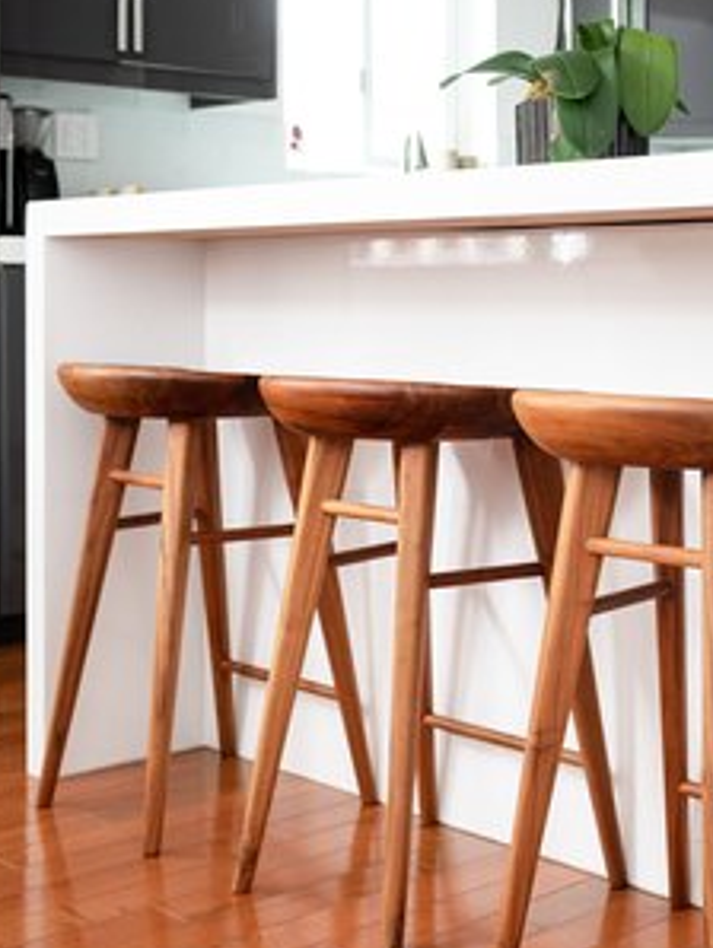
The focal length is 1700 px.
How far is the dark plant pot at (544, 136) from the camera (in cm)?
235.7
